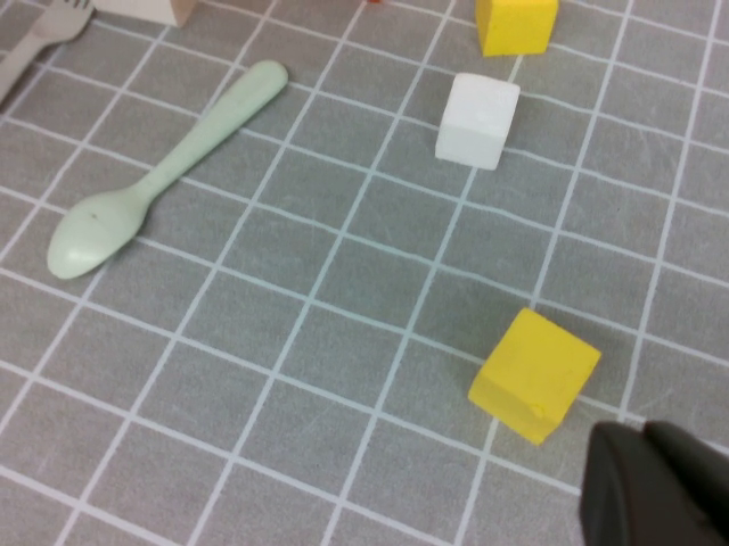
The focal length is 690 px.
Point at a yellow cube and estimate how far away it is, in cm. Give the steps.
Pixel: (538, 369)
Opposite edges: (504, 422), (562, 328)
Size in pixels = √((562 - 504)² + (422 - 328)²) = 110 px
Actual size ≈ 4.6 cm
Distance = focal length · actual size / size in pixels = 690 · 4.6 / 110 = 28.9 cm
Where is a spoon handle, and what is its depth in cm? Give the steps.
Pixel: (267, 76)
Opposite edges: (140, 196), (281, 65)
Size in pixels = √((281 - 140)² + (196 - 65)²) = 192 px
Actual size ≈ 10.3 cm
Distance = focal length · actual size / size in pixels = 690 · 10.3 / 192 = 37.0 cm
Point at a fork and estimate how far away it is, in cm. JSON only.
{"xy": [64, 17], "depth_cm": 39.2}
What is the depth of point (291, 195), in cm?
34.2
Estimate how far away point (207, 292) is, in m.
0.318
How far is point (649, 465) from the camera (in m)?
0.098
